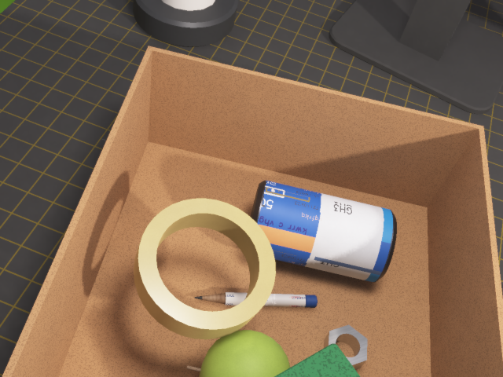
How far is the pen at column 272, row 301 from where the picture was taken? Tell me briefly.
Somewhere near 51.5 cm.
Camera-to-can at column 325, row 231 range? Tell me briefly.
Approximately 50.6 cm.
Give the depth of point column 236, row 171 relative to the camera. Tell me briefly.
I'd estimate 60.9 cm.
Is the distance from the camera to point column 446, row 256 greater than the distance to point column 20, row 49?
No.
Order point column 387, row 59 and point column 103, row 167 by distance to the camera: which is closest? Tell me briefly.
Point column 103, row 167 is in front.
